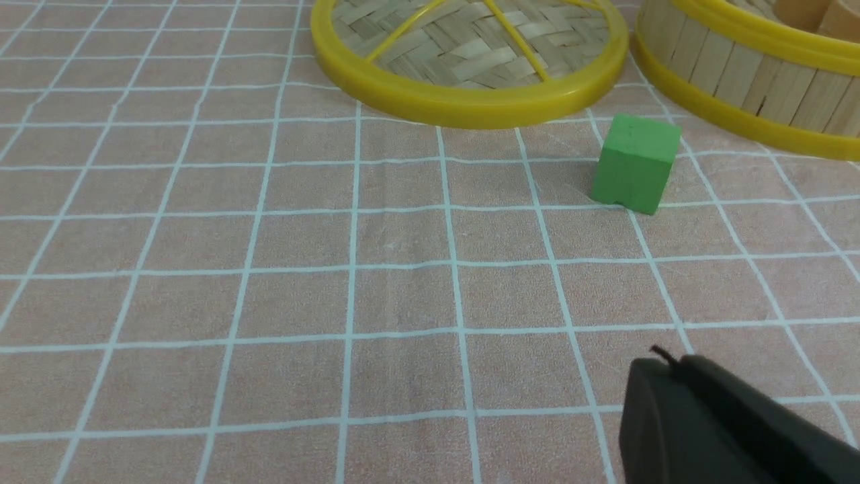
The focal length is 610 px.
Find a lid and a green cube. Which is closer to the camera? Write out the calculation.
Lid: pixel (470, 47), depth ≈ 37.6 cm
Green cube: pixel (635, 165), depth ≈ 29.7 cm
Comparison: 29.7 < 37.6
Closer to the camera: green cube
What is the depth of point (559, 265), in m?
0.284
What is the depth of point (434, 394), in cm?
23.3
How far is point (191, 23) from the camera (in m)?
0.431
